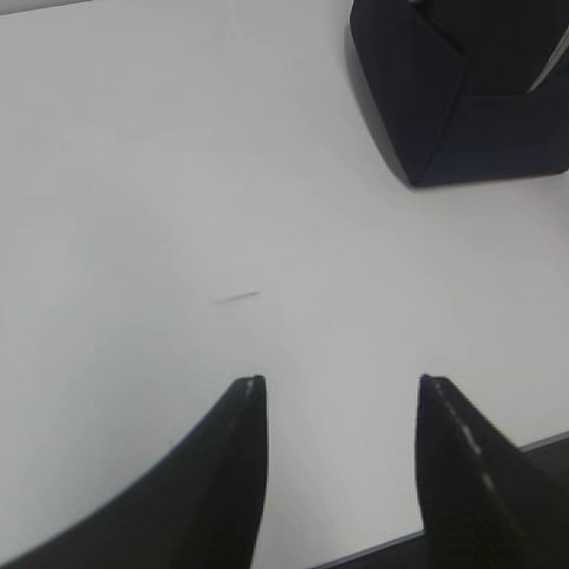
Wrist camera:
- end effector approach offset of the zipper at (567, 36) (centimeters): 30.4
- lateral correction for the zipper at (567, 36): right
